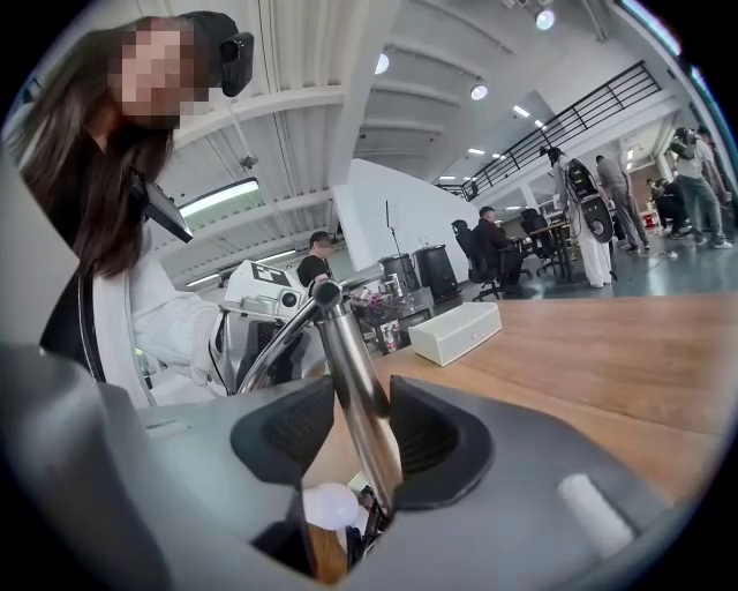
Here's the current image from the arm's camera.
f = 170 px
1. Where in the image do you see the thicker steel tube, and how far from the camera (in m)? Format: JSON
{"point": [351, 368], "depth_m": 0.09}
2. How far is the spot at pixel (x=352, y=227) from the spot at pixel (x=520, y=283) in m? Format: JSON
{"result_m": 2.96}
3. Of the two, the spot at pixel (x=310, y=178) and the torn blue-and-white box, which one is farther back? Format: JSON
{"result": null}
